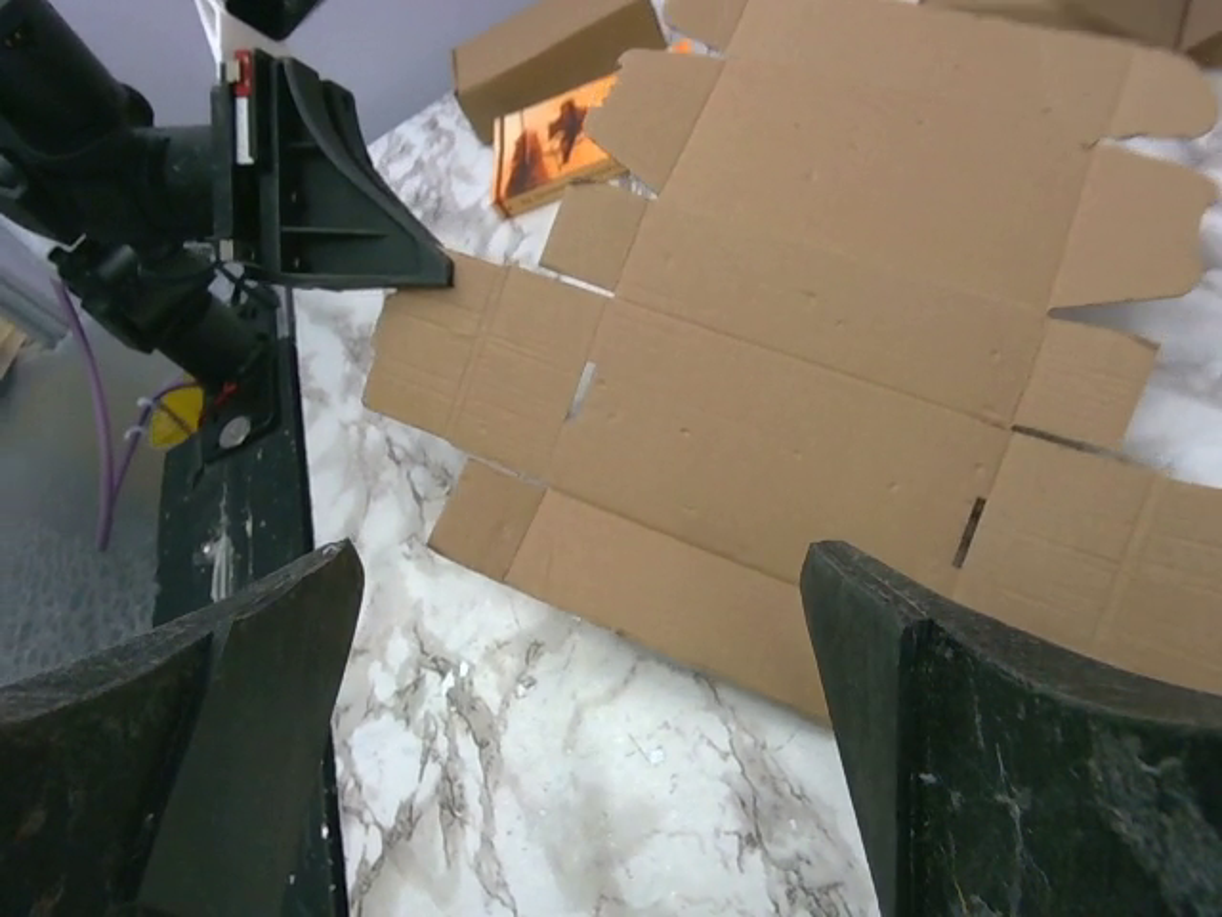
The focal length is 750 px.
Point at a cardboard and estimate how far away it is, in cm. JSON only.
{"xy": [825, 354], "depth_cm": 28.6}
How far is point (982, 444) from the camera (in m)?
0.302
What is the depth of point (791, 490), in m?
0.306
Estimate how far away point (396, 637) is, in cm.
42.0
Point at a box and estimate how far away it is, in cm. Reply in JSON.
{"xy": [558, 46], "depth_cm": 61.9}
